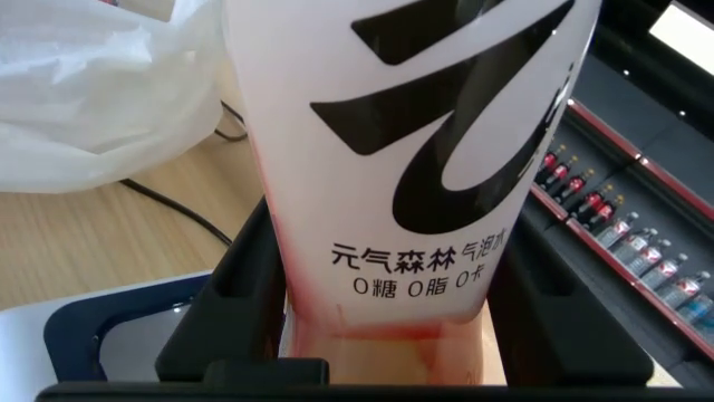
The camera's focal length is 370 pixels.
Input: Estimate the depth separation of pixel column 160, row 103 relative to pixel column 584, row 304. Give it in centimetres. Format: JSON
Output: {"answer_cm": 12.1}
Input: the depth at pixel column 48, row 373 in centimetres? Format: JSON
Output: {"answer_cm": 10.5}
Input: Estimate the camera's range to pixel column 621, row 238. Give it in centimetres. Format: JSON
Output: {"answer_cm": 151.6}
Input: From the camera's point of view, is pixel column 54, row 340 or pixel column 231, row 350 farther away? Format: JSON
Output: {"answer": "pixel column 54, row 340"}
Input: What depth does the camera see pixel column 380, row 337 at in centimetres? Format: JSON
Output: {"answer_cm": 8.4}
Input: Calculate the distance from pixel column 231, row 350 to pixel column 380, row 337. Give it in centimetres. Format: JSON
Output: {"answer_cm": 3.4}
